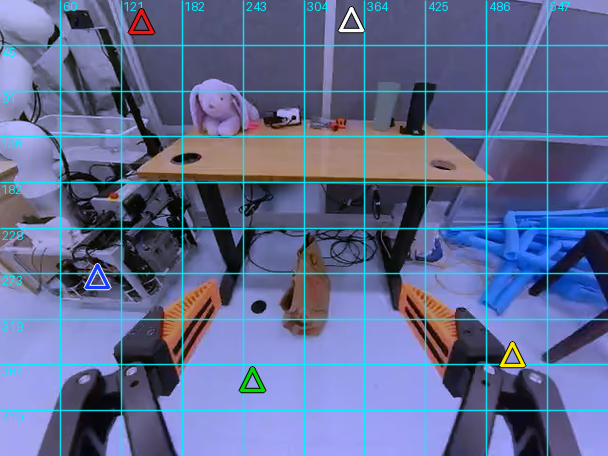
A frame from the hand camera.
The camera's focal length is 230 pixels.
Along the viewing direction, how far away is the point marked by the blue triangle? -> Somewhere near 115.1cm.
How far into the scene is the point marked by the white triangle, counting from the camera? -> Depth: 90.7cm.
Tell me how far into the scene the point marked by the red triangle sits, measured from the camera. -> 90.3cm or so.
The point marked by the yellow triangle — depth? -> That's 96.9cm.
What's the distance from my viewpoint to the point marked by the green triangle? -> About 88.4cm from the camera.
